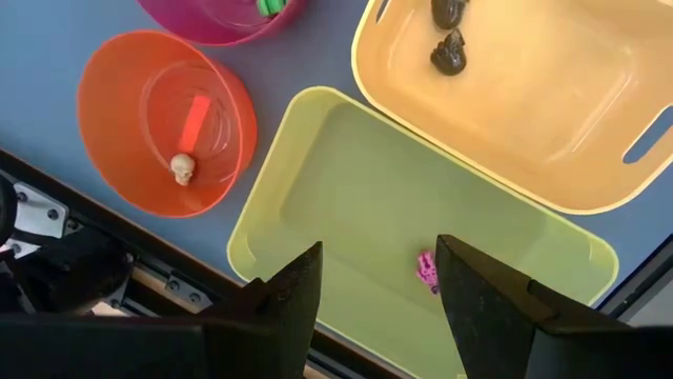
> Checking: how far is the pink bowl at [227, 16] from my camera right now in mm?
228 mm
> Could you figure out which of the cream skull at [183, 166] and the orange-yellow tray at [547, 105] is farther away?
the cream skull
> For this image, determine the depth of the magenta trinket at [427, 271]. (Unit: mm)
249 mm
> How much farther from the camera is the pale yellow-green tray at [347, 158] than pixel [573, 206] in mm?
74 mm
